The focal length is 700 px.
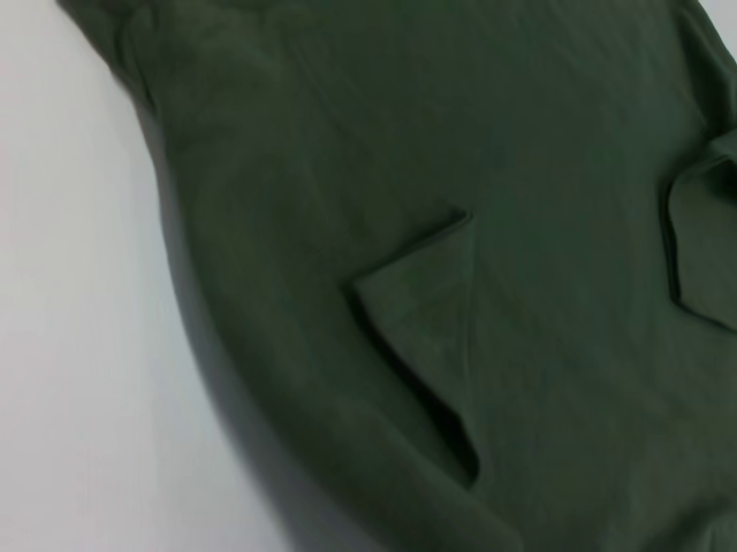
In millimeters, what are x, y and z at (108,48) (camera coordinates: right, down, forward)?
(-78, -72, 220)

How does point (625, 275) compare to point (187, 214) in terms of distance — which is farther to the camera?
point (625, 275)

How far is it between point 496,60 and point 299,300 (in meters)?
0.203

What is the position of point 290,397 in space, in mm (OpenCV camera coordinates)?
(-21, 35, 211)

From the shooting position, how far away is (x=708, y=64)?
0.510 meters

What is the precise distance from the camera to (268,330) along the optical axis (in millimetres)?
213

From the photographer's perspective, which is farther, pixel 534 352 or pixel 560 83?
pixel 560 83

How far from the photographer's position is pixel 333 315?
9.20 inches

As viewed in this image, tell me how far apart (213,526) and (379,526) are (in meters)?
0.053

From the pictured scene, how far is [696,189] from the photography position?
0.443 meters

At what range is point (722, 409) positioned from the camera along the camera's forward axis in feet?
1.181

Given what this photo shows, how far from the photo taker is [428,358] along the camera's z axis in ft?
0.820

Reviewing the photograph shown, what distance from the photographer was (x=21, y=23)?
0.213 metres

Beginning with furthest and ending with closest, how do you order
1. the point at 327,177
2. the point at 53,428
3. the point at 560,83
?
the point at 560,83 → the point at 327,177 → the point at 53,428

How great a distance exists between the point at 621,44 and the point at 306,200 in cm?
31.4

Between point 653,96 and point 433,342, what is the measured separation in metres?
0.300

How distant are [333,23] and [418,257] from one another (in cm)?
10.9

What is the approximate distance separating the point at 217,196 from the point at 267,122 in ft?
0.137

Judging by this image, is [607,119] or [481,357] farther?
[607,119]

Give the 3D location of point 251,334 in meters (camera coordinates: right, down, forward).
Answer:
(-0.033, 0.016, 0.210)

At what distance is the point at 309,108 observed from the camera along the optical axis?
10.46 inches

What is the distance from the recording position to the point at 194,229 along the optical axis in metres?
0.214

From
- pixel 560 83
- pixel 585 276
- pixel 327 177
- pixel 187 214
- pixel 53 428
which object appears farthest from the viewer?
pixel 560 83
